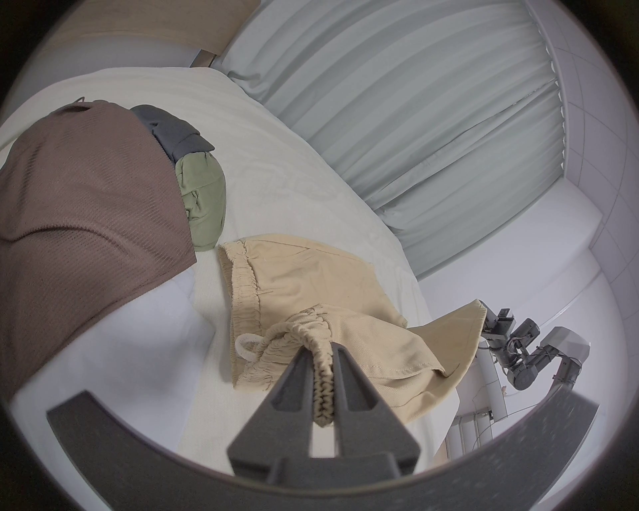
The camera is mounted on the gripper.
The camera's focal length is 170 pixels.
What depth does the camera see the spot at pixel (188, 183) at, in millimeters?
157 mm.
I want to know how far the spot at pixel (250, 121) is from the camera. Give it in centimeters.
46.9 cm.
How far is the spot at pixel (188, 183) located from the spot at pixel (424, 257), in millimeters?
2134 mm.
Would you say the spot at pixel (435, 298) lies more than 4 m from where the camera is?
No.
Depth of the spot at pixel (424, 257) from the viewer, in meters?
1.798 m.
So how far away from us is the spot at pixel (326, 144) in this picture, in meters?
0.989 m.
